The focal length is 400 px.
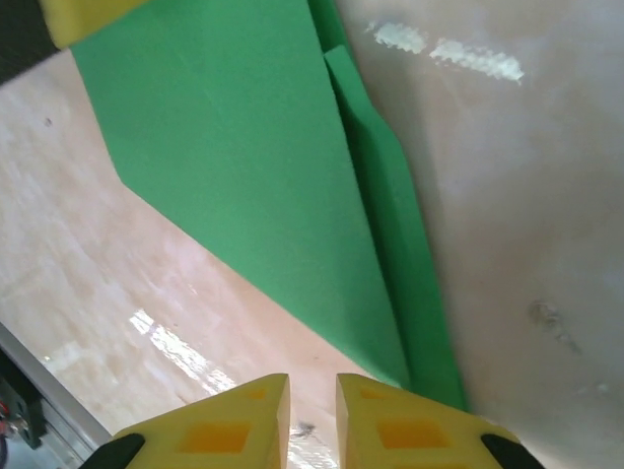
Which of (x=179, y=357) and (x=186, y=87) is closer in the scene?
(x=186, y=87)

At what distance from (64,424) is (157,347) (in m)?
0.178

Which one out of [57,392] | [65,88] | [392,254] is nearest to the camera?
[392,254]

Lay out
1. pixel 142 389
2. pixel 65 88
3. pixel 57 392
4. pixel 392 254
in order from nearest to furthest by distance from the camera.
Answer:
pixel 392 254
pixel 65 88
pixel 142 389
pixel 57 392

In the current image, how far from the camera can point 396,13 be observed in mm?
73

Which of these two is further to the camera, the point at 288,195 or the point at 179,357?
the point at 179,357

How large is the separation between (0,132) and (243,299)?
0.483ft

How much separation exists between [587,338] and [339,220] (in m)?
0.053

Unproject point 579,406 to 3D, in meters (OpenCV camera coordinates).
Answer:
(0.053, 0.034, 0.077)

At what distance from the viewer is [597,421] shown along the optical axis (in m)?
0.077

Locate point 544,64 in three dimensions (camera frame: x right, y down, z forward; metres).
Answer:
(0.037, -0.027, 0.064)

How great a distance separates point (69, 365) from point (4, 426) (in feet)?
0.592

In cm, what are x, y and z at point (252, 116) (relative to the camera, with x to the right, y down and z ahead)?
(-1.4, -2.8, 9.4)

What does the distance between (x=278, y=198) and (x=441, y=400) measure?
61 mm

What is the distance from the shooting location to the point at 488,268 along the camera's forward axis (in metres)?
0.079

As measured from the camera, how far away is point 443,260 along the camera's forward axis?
8.3 cm

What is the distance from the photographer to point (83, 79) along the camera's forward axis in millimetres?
130

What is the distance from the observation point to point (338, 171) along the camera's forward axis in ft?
0.281

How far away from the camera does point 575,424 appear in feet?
0.259

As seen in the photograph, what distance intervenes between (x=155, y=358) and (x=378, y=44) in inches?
5.89

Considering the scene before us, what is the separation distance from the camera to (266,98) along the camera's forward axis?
0.090 metres

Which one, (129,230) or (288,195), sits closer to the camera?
(288,195)

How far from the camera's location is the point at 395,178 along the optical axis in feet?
0.265
